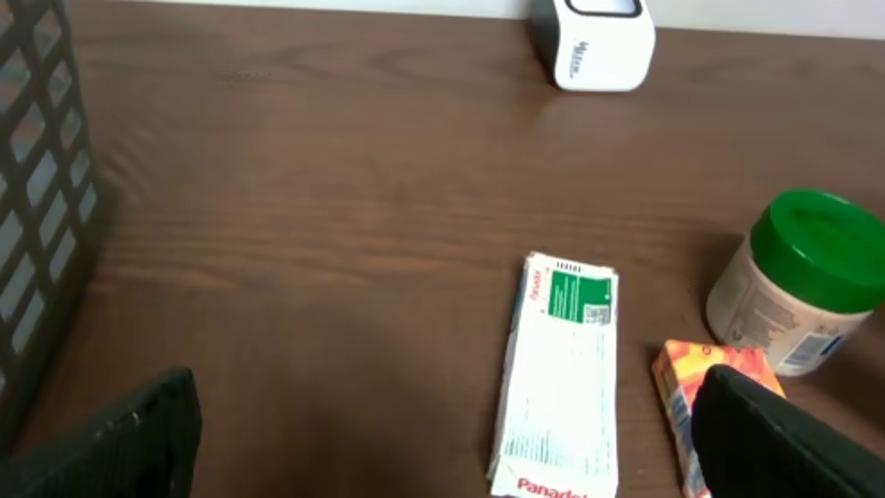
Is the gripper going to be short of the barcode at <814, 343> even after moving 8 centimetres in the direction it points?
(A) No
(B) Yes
B

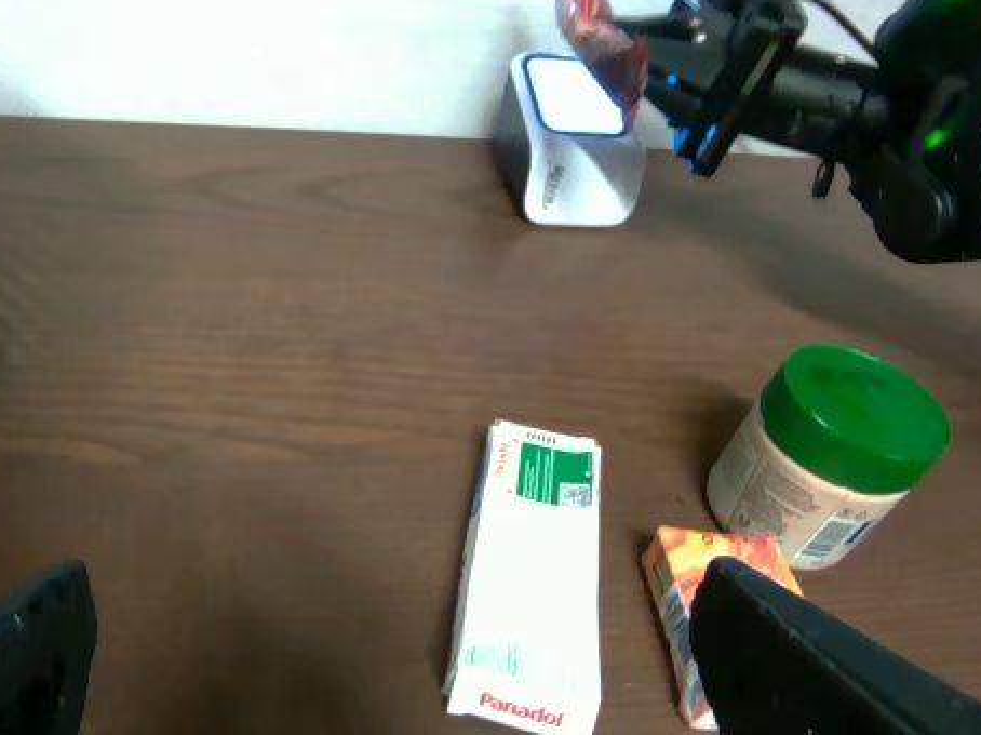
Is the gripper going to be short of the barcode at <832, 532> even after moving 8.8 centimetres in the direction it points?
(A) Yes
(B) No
A

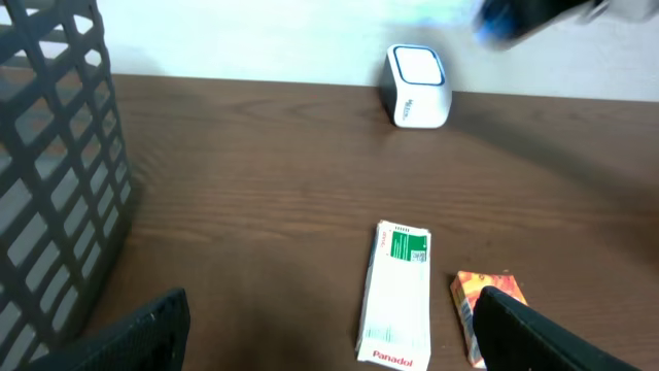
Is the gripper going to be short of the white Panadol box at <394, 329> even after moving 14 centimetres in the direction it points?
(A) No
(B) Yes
A

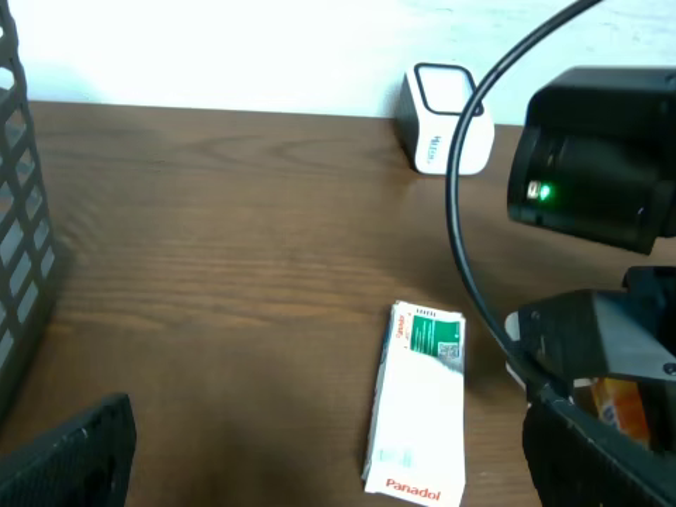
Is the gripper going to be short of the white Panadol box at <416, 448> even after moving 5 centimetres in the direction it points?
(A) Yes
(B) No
A

